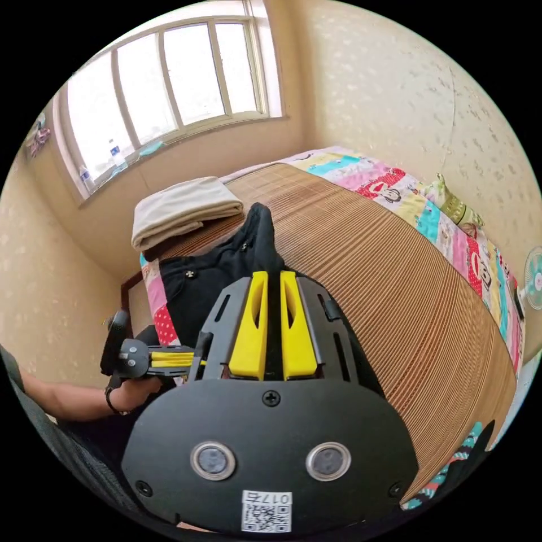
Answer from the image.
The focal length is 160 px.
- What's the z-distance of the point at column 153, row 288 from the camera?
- about 451 millimetres
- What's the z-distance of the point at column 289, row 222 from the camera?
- about 582 millimetres
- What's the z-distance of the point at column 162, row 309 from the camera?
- about 402 millimetres
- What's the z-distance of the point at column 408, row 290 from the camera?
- about 372 millimetres
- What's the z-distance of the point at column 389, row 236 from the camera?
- about 502 millimetres
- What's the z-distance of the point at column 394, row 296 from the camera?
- about 369 millimetres
